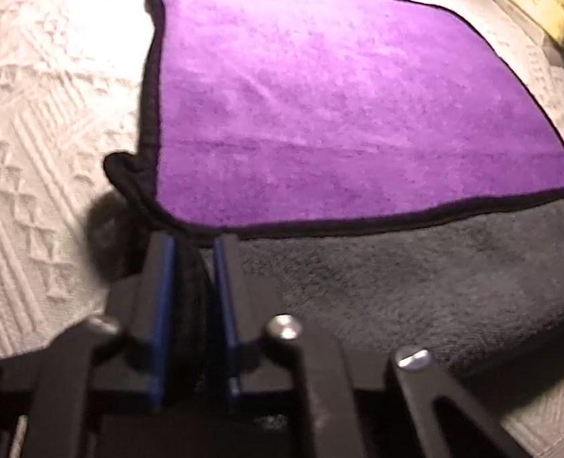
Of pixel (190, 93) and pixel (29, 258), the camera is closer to pixel (29, 258).
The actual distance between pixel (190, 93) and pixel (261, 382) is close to 16 cm.
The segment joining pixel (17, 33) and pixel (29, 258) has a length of 16 cm.
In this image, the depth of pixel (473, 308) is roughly 15 cm.
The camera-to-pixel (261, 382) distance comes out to 7 cm.
